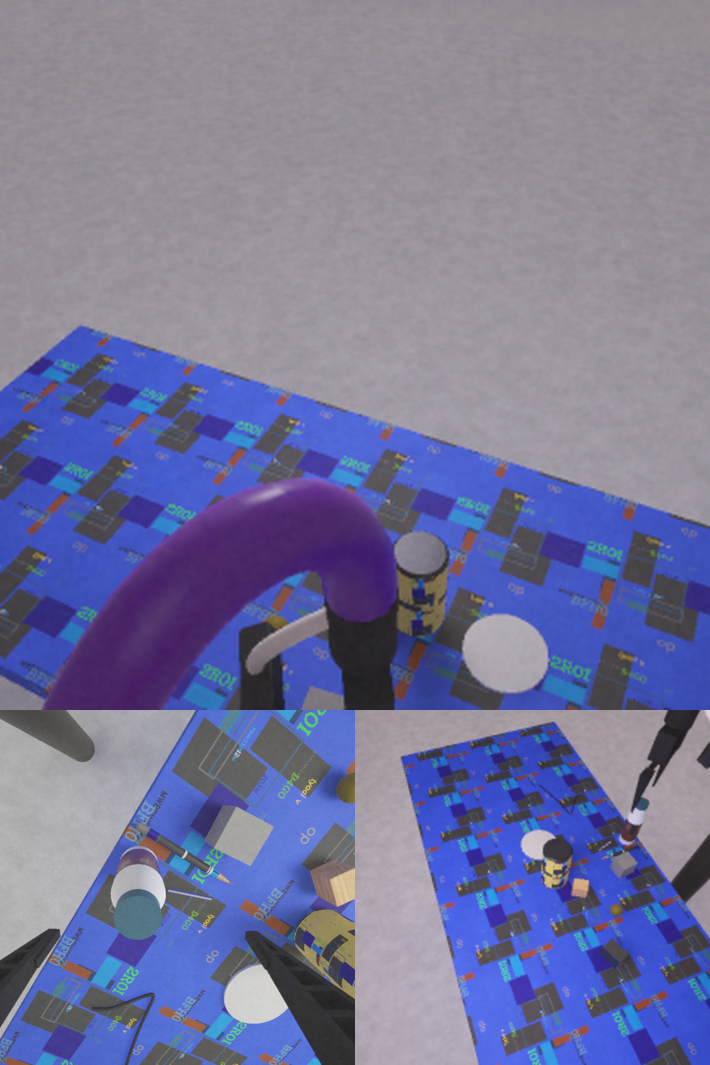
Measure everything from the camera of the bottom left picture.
Query: How far back from the lens is the can located at <351, 959>? I need it in metres. Leave out the unit.
Result: 0.260
Query: What depth would a depth sensor at the camera report for the pen located at <181, 852>? I need it in metres. Leave out the unit.
Result: 0.285
Query: Is distance camera to the ball located at <354, 787> smaller than 0.1 metres? Write 1 for yes and 0 for no.
Result: 0
Query: What's the camera's distance to the block located at <238, 833>? I need it in metres. Leave out the unit.
Result: 0.253
Query: How far do you reckon the can located at <351, 959> is from the bottle located at <138, 900>? I need it in metres. Leave out the unit.
Result: 0.217
Query: Which is the more distant of the bottle located at <138, 900> and the spot at <82, 864>?
Result: spot at <82, 864>
Query: How long would a straight line from the block located at <238, 833> to the spot at <243, 992> be? I need it in metres. Leave out the unit.
Result: 0.221
Query: The spot at <200, 812> and the spot at <243, 992>: which of them is farther from the lens?
Result: spot at <243, 992>
